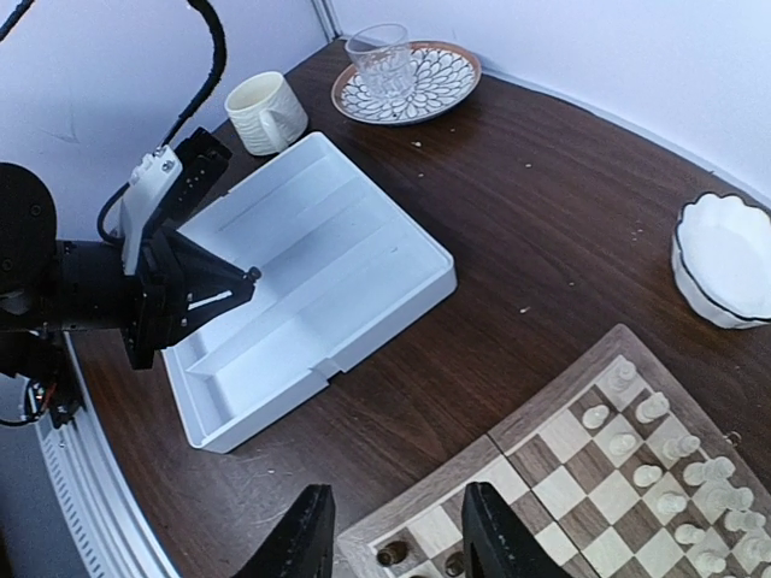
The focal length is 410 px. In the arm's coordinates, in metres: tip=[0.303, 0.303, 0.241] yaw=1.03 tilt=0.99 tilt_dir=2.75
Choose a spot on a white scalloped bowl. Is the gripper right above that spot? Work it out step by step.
White scalloped bowl: at (721, 243)
Going straight down, the gripper lands at: (463, 508)
Gap right in the image ≈ 0.288 m
Gap up in the image ≈ 0.197 m
Image right, in the arm's axes = (cos(yaw), sin(yaw)) = (cos(1.03), sin(1.03)) = (0.515, 0.857)
Image up, in the arm's axes = (-sin(yaw), cos(yaw)) = (-0.857, 0.515)
Move = gap right × image right + gap up × image up = 0.288 × (0.515, 0.857) + 0.197 × (-0.857, 0.515) = (-0.021, 0.348) m
New position = tip + move = (0.303, 0.303) + (-0.021, 0.348) = (0.282, 0.651) m
Distance to move = √((-0.021)² + 0.348²) = 0.349 m
Lined up (within 0.02 m)? 0.349 ≥ 0.02, so no
